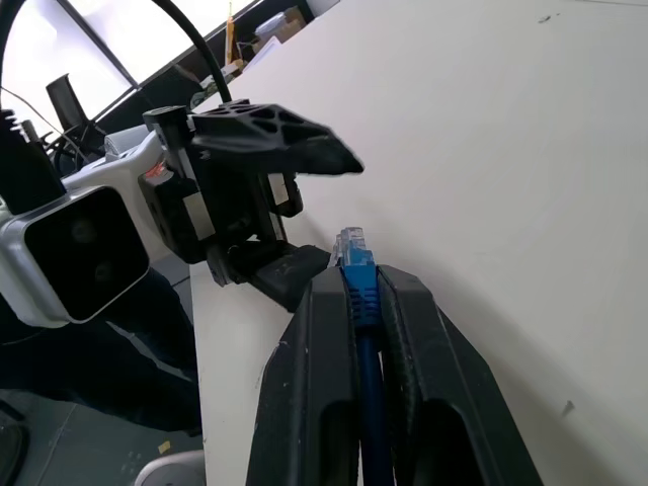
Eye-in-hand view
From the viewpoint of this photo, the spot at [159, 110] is 157 mm away.
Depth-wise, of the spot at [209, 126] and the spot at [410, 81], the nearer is the spot at [209, 126].
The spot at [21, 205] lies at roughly 151 mm from the camera.
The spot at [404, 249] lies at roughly 233 mm from the camera.
